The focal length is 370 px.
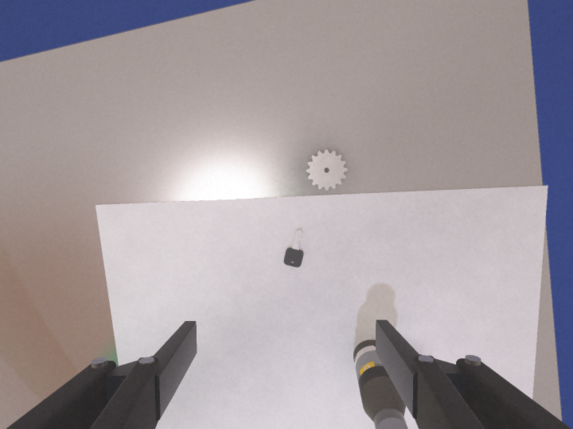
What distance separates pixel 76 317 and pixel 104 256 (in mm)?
100

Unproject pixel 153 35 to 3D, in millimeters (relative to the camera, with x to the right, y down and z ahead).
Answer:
(-153, -206, 427)

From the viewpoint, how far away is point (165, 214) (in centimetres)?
46.3

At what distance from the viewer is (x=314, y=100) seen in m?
0.428

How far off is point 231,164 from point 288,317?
0.676 feet

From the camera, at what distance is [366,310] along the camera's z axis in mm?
468

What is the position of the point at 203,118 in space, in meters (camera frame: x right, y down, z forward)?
(-0.098, -0.114, 0.441)

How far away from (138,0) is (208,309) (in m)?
0.997

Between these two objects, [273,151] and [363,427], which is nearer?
[273,151]

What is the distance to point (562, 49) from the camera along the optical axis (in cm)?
101.7

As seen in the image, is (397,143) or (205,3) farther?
(205,3)

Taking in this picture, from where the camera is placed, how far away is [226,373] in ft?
1.631

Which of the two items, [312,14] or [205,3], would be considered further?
[205,3]

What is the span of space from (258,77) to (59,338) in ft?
1.428

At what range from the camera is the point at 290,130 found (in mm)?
436

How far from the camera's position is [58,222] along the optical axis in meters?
0.476

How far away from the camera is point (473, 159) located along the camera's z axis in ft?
1.404
